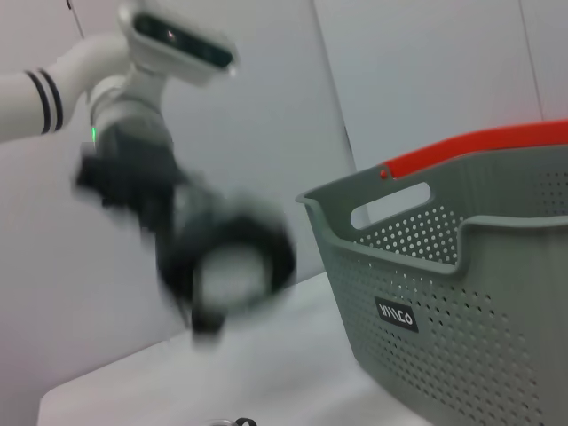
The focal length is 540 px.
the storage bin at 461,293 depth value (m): 0.351
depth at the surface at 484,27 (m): 0.605
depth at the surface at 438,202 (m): 0.649
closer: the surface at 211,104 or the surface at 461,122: surface at 461,122
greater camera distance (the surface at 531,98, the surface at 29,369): surface at 29,369
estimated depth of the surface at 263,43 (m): 0.874
